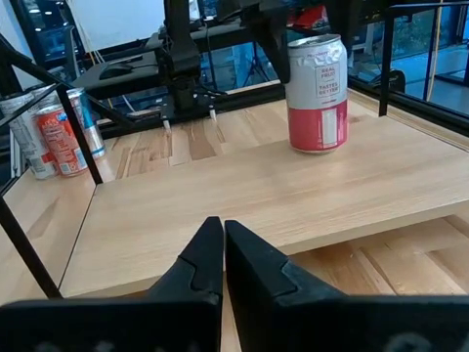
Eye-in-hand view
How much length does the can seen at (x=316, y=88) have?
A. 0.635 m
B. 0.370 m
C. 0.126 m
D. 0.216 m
C
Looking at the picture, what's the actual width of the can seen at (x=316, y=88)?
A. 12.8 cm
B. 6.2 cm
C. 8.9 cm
B
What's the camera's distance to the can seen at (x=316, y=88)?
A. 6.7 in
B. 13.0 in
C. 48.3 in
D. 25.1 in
B
